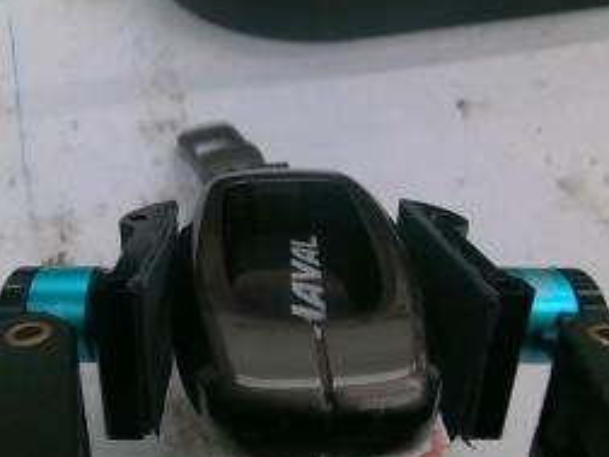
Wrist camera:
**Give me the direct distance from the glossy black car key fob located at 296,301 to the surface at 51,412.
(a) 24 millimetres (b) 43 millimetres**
b

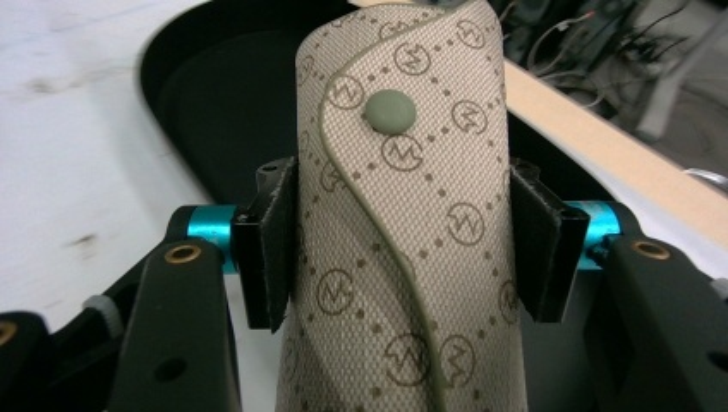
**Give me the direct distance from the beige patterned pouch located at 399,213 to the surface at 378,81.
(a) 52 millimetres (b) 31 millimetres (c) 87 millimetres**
b

